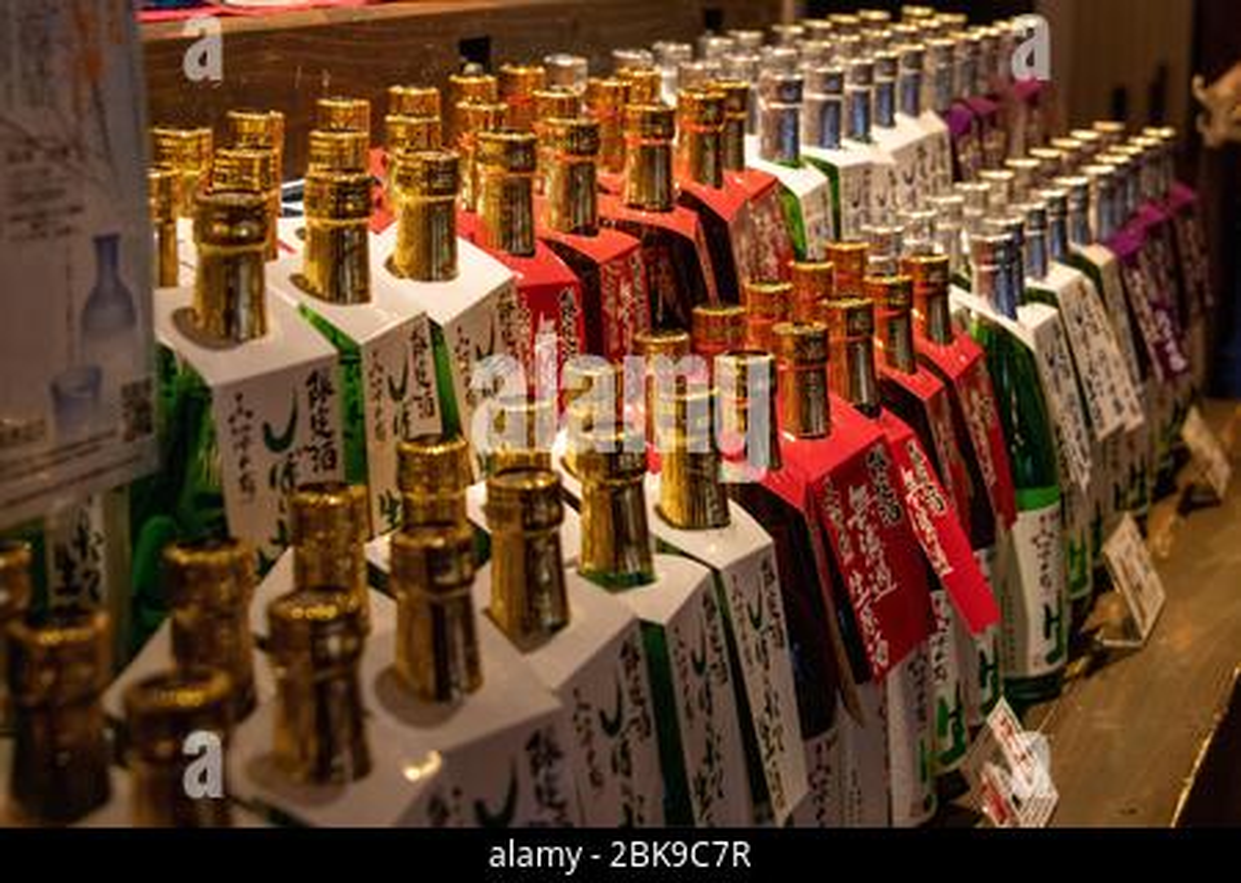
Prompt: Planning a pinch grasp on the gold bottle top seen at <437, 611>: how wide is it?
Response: around 0.1 ft

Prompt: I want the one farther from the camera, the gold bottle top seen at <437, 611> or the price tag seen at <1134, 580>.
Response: the price tag

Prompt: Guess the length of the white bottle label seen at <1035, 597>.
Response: around 0.3 ft

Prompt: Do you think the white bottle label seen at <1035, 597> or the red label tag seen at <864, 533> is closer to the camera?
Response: the red label tag

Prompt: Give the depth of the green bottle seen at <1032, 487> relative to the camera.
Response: around 6.3 ft

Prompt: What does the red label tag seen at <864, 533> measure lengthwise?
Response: around 0.4 ft

